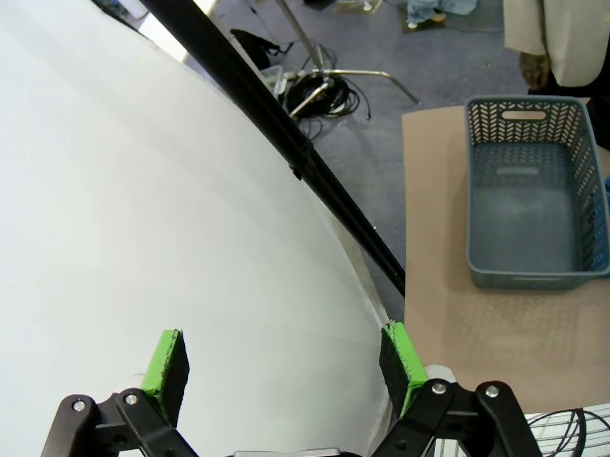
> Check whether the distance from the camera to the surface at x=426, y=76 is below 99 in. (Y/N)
Y
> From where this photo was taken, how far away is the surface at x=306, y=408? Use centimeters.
I'd say 63.4 cm.
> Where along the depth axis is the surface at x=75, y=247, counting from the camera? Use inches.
Roughly 13.4 in from the viewpoint.
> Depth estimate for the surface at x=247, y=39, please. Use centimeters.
The depth is 221.2 cm.
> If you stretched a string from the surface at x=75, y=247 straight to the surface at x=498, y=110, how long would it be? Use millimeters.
Roughly 659 mm in a straight line.
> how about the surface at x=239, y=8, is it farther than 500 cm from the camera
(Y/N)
N
